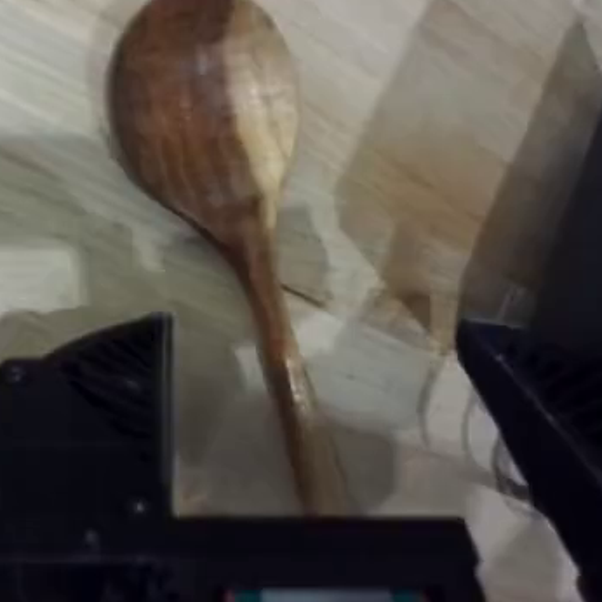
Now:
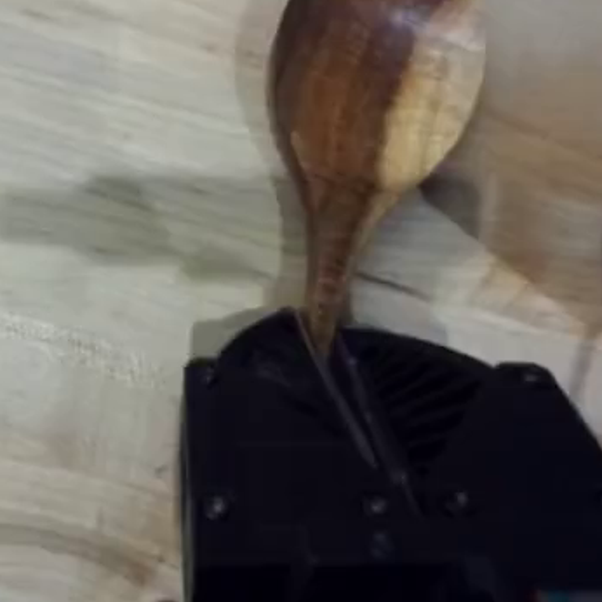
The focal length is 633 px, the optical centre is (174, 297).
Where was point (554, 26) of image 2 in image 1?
[449, 102]
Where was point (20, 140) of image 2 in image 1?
out of view
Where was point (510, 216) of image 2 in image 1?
[400, 252]
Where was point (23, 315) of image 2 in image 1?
out of view
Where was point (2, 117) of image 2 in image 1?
out of view
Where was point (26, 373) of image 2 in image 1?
out of view
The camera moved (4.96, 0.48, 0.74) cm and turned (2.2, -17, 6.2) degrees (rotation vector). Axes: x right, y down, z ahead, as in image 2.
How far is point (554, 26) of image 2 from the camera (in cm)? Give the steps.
Match in image 1: (449, 102)
Lens distortion: small
Corrected for the turn = (449, 102) rotated by (-2.2, 17, -6.2) degrees = (679, 48)
Shift in x = 679 - 554 = 125 px
Pixels from centre = 679 - 174 = 505 px
Depth = (focal length * move right - pixels from centre * move ahead) / shift = (633 * 4.96 - 505 * 0.74) / 125 = (3139.68 - 373.7) / 125 = 2765.98 / 125 = 22.1 cm
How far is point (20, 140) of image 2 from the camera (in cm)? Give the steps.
Match in image 1: out of view, so can't triangulate
Estimated depth ~ 21.3 cm
